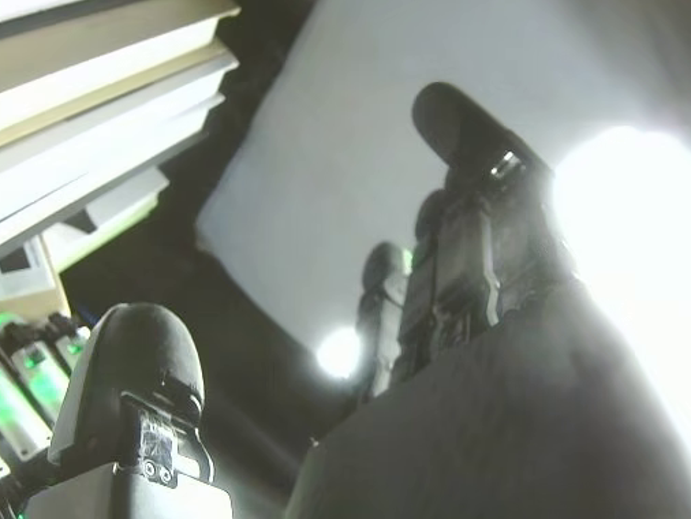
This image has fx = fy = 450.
Say whether point (325, 146) sits closer to the lens than point (264, 451) does.
A. No
B. Yes
Answer: B.
Say whether point (186, 197) sits closer to the lens than point (602, 49) does.
A. Yes
B. No
Answer: B.
Say whether point (688, 120) sits closer to the lens than point (286, 107) does.
A. No
B. Yes
Answer: B.
How far into the scene is point (361, 191), counting from the camera?
A. 15.2 cm
B. 40.0 cm
C. 9.4 cm
D. 24.7 cm
Answer: B.
Quick check: how far is point (325, 146) from point (186, 197)?
A. 50.7 cm
B. 12.2 cm
C. 24.9 cm
D. 103.5 cm
Answer: C.
What's the distance between point (286, 107) and point (264, 451)?
A. 14.9 cm
B. 104.7 cm
C. 28.5 cm
D. 54.6 cm
Answer: D.
